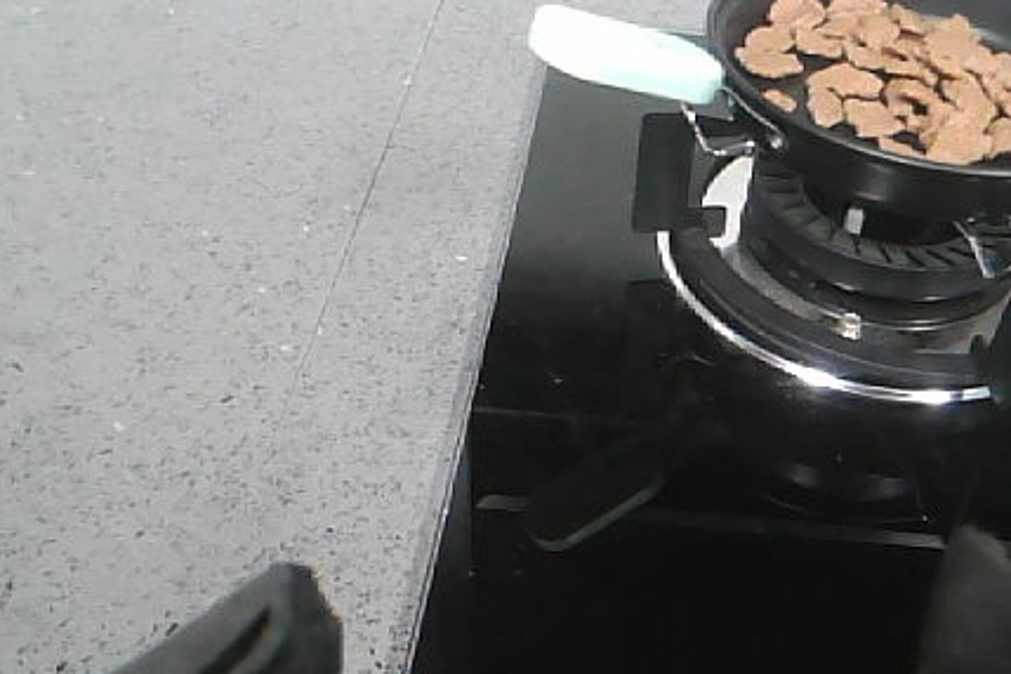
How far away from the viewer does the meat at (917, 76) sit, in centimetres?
Roughly 42.9 centimetres.
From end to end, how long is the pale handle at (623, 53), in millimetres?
About 63 millimetres.
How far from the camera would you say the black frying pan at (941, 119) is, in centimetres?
I'd say 40.8 centimetres.
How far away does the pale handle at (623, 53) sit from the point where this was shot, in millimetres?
332 millimetres from the camera.
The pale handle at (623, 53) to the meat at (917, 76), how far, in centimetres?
It's about 14.5 centimetres.
